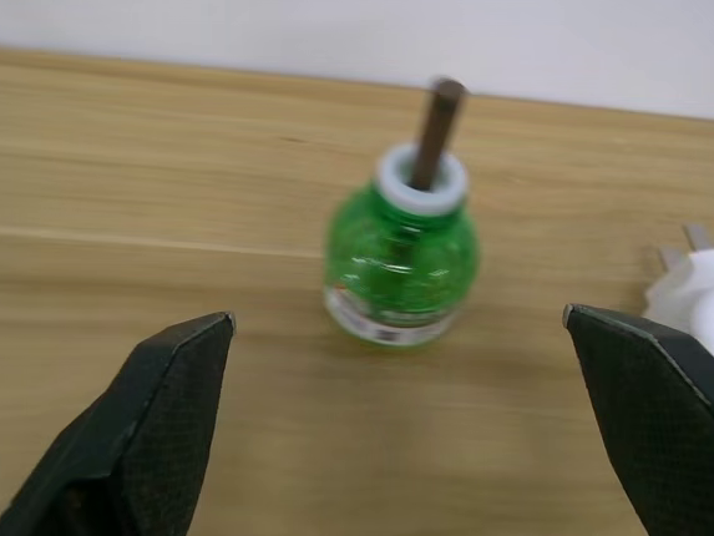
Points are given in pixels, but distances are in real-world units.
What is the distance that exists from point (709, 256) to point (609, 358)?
0.09m

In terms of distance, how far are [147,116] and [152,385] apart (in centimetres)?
16.9

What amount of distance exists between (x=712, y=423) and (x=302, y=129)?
18.0cm

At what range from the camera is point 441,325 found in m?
0.14

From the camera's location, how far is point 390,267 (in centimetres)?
12.5

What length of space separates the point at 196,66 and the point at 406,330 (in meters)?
0.17

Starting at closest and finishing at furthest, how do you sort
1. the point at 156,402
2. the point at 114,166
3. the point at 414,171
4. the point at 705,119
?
the point at 156,402
the point at 414,171
the point at 114,166
the point at 705,119

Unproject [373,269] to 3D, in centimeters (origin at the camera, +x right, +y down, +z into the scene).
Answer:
(0.4, 0.1, 12.6)

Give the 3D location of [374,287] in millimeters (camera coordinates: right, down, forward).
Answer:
(4, 5, 128)

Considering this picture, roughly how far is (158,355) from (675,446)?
0.08m

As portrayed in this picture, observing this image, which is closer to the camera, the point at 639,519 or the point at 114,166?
the point at 639,519

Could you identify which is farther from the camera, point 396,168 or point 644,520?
point 396,168

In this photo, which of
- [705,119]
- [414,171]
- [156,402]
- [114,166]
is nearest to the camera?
[156,402]

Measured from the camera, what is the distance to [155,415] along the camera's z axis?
2.52 inches

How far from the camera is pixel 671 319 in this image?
0.14 metres

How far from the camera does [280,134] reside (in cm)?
20.5

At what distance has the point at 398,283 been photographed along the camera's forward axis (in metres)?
0.13

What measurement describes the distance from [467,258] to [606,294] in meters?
0.07

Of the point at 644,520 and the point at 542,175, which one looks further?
the point at 542,175

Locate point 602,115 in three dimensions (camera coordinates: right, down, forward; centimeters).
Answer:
(12.3, -7.7, 24.3)

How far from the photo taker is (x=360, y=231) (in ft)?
0.41

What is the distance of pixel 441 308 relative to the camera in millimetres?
132

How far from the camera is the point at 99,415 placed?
6.3 cm
